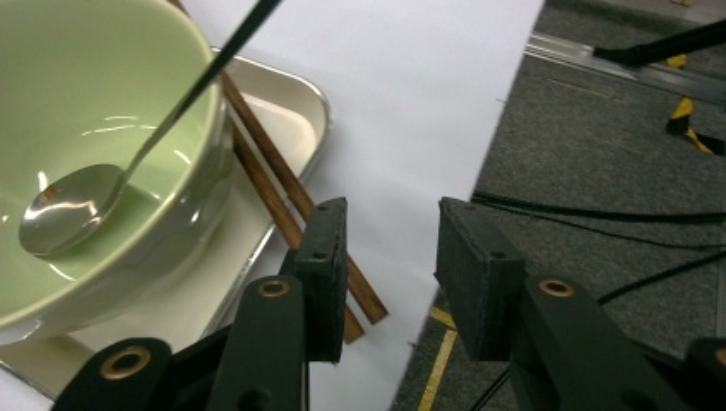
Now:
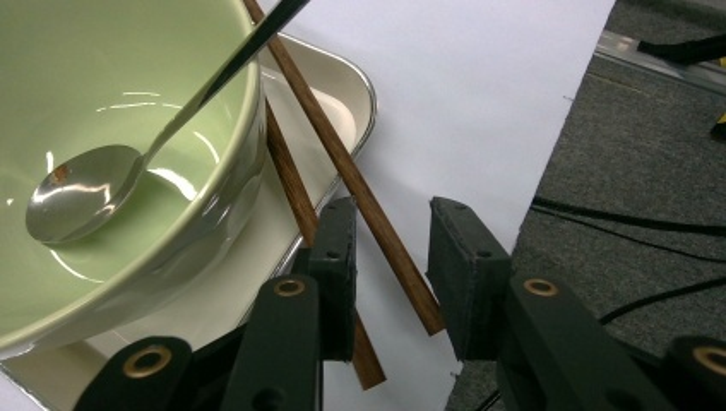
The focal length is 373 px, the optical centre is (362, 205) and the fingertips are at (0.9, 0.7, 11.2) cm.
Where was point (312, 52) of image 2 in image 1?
[271, 73]
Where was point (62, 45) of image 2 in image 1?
[50, 78]
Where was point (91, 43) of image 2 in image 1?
[75, 75]
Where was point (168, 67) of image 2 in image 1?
[144, 93]
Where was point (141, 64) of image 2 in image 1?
[120, 91]
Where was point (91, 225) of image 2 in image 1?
[79, 236]
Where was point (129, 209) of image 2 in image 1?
[113, 220]
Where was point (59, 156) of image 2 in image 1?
[48, 177]
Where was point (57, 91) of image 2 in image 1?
[45, 119]
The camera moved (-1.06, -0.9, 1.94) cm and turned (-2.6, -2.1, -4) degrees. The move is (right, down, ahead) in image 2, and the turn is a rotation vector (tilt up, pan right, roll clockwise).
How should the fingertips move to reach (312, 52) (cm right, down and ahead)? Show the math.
In image 1: (271, 73)
Lens distortion: small
Without the rotation = (271, 73) rotated by (2.6, 2.1, 4) degrees = (294, 49)
Parallax in x = 294 - 312 = -18 px
Pixels from centre = 294 - 362 = -68 px
Depth = (focal length * move right - pixels from centre * move ahead) / parallax = (373 * (-1.06) - (-68) * 1.94) / (-18) = (-395.38 - (-131.92)) / (-18) = -263.46 / (-18) = 14.6 cm
Right of the camera = (x - centre x) * depth / focal length = (312 - 362) * 14.6 / 373 = -2.0 cm
Down from the camera = (y - centre y) * depth / focal length = (52 - 205) * 14.6 / 373 = -6.0 cm
Offset = (right, down, depth) - fingertips = (-2.0, -6.0, 14.6) - (0.9, 0.7, 11.2) = (-2.9, -6.7, 3.4) cm
If I closed now, would that point be between the fingertips? no
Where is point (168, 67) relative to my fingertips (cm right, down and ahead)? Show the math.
In image 1: (144, 93)
Lens distortion: small
Without the rotation = (144, 93) rotated by (2.6, 2.1, 4) degrees = (168, 62)
Parallax in y = 62 - 67 = -5 px, too small to triangulate
Depth ~ 13.4 cm
Right of the camera = (x - centre x) * depth / focal length = (168 - 362) * 13.4 / 373 = -7.0 cm
Down from the camera = (y - centre y) * depth / focal length = (67 - 205) * 13.4 / 373 = -5.0 cm
Offset = (right, down, depth) - fingertips = (-7.0, -5.0, 13.4) - (0.9, 0.7, 11.2) = (-7.9, -5.7, 2.2) cm
If I closed now, would that point be between the fingertips? no
